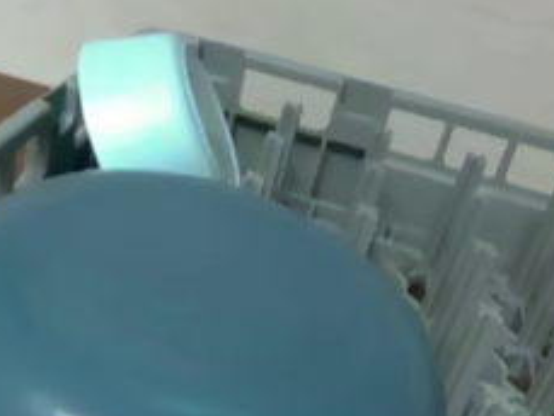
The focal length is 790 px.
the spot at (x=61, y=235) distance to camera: 0.264 metres
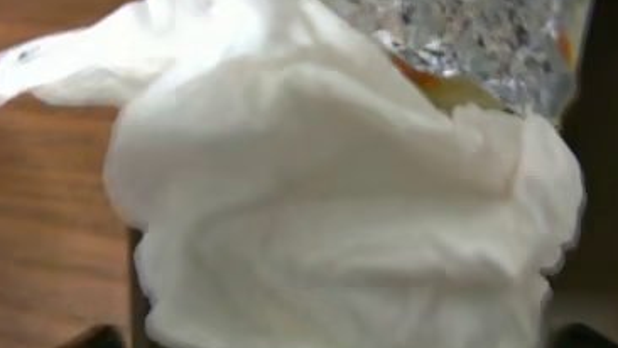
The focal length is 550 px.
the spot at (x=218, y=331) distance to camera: 0.081 metres
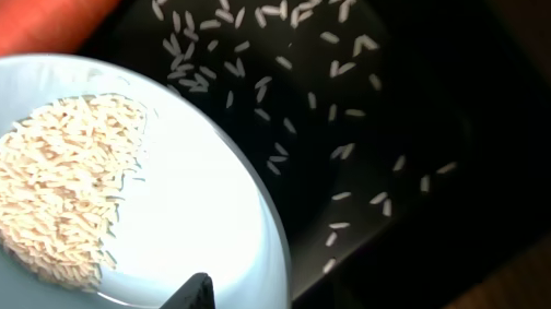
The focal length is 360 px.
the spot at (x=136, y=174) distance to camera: 0.121 metres
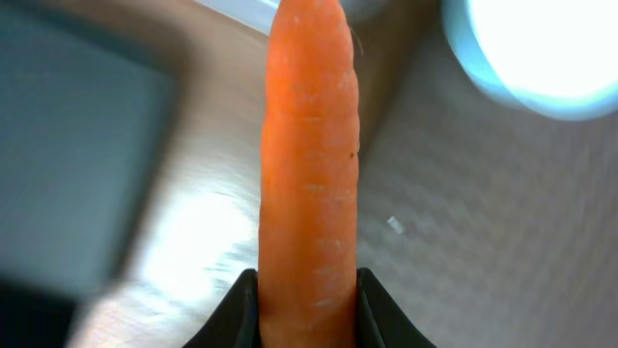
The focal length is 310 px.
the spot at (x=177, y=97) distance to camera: 0.195 metres
